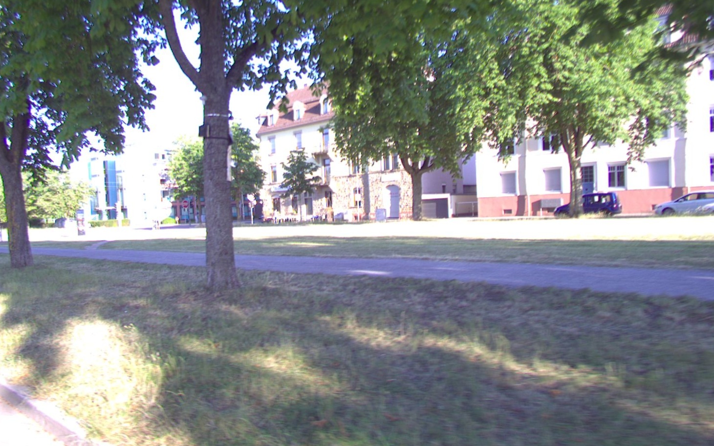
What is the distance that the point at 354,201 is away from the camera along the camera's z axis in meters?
54.2

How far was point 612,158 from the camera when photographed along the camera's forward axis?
38430mm

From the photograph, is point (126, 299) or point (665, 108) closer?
point (126, 299)

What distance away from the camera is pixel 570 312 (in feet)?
18.1

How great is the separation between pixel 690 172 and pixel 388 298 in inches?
1456

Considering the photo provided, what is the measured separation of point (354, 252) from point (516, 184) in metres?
32.1

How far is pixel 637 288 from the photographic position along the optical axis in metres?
6.30

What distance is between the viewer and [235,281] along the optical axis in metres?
7.41

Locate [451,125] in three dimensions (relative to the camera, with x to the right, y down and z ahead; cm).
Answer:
(493, -496, 2606)

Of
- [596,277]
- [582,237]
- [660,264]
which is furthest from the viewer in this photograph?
[582,237]

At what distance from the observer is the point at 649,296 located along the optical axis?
19.5 ft

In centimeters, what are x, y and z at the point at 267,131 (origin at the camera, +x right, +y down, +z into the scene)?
(-1142, -1126, 6130)

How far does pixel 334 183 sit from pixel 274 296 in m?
48.6

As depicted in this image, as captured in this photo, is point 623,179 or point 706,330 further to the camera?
point 623,179

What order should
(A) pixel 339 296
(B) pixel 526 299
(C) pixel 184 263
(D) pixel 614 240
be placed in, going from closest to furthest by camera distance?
(B) pixel 526 299 < (A) pixel 339 296 < (C) pixel 184 263 < (D) pixel 614 240

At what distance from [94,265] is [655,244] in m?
15.3

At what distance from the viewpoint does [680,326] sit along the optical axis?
4.75 m

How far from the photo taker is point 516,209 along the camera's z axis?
4303cm

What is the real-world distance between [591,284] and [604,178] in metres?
35.9

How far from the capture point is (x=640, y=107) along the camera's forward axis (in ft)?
77.4

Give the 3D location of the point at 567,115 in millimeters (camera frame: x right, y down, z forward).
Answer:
(9933, -4981, 23978)

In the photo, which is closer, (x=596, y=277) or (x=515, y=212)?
(x=596, y=277)

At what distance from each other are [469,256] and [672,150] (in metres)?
31.8
